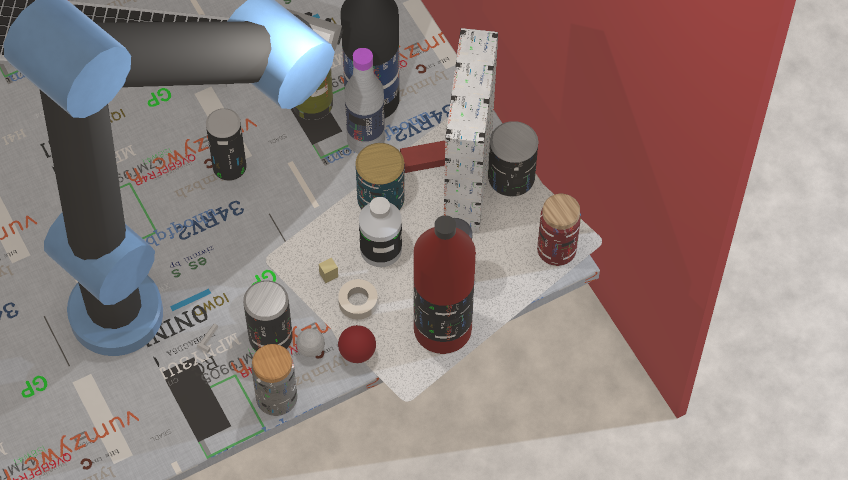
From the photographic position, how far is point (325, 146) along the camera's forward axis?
10.901 feet

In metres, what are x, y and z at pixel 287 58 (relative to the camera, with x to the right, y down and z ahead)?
(-0.179, -0.238, 2.755)

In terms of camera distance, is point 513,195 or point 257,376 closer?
point 257,376

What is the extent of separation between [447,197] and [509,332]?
0.896 m

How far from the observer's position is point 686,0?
307.0 cm

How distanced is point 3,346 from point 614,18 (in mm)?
1088

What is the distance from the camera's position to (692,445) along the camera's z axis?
12.795 feet

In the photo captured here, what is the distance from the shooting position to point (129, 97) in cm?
336.7

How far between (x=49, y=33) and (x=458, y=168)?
2.438ft

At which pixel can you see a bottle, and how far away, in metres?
(364, 103), 3.191 metres

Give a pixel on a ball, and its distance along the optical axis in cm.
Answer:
[310, 342], 310.6 cm

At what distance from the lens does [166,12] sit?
3.433 m

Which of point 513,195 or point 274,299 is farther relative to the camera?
point 513,195

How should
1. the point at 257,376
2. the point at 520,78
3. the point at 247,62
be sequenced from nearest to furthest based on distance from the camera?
the point at 247,62 < the point at 257,376 < the point at 520,78

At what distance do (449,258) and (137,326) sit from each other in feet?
1.690

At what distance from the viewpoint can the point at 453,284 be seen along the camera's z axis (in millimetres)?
2956

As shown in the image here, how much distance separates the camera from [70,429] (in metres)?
3.079

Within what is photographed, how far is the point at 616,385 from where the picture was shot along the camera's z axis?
12.993 ft

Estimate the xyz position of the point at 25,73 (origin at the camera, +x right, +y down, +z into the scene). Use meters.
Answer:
(-0.493, -0.206, 2.595)
